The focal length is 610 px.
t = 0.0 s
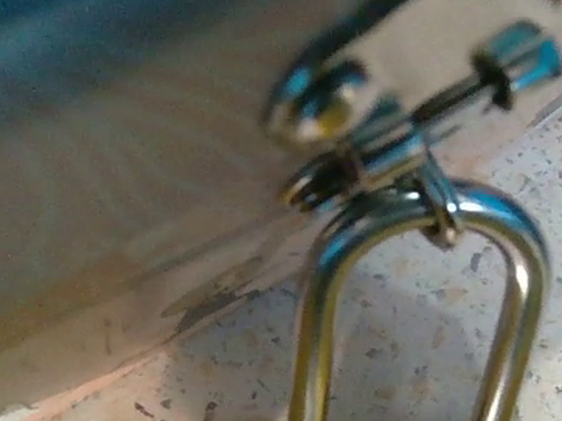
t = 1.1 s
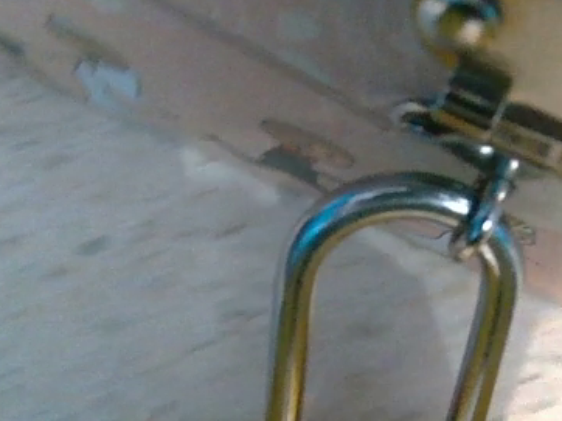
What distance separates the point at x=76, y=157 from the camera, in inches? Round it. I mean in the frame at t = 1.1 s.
5 inches
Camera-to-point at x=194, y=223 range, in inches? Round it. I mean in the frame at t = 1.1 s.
4 inches
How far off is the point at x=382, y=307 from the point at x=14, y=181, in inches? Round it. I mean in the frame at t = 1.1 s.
3 inches
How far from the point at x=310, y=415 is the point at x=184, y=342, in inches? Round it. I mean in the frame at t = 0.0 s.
2 inches
